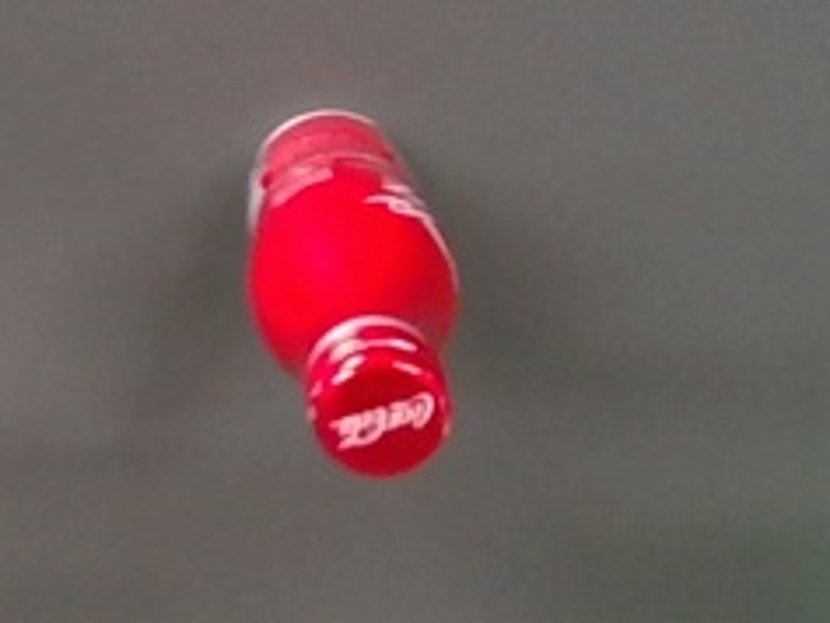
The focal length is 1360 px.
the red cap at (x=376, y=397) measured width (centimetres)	2.7
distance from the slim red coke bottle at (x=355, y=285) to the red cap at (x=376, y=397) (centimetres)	4.2
